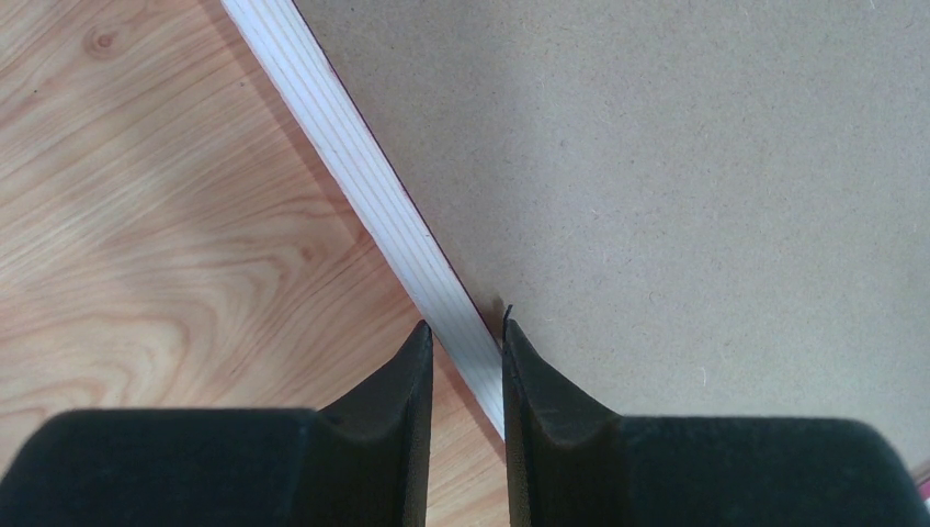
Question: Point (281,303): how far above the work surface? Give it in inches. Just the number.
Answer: 0.0

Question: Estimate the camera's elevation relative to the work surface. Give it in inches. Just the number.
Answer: 5.8

